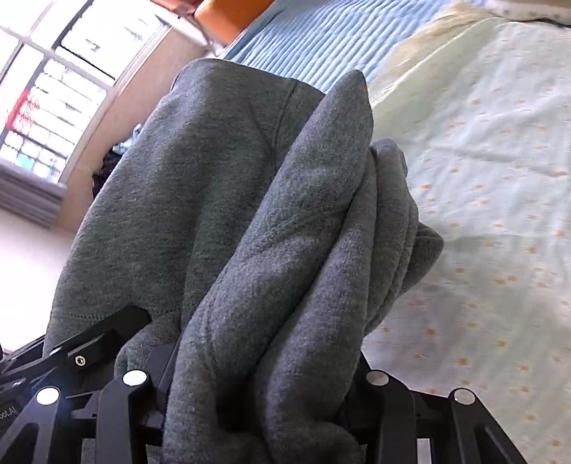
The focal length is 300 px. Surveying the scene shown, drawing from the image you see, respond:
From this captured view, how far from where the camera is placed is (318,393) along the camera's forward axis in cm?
7.3

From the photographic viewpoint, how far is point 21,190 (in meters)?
1.611

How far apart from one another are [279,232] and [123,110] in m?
2.520

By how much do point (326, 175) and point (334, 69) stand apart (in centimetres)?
38.1

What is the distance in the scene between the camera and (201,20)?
2.156 feet

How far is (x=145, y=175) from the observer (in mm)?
149

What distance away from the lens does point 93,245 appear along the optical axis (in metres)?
0.130

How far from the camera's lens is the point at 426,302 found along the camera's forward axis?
238mm

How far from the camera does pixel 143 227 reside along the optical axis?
0.460 ft

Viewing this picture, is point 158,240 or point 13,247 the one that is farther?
point 13,247

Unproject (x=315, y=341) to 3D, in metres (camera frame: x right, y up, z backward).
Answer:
(0.009, -0.030, -0.080)

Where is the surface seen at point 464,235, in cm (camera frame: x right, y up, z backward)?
(16.1, -0.2, -23.7)

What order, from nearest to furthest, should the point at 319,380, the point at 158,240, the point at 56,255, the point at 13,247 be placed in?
the point at 319,380
the point at 158,240
the point at 13,247
the point at 56,255

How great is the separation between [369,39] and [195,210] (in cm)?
42.4

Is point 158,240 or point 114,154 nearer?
point 158,240

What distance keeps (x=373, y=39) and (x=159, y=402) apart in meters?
0.507

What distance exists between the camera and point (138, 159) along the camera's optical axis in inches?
6.18

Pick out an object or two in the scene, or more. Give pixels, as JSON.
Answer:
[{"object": "pale floral sheet", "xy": [528, 191]}, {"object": "window", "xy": [52, 78]}]
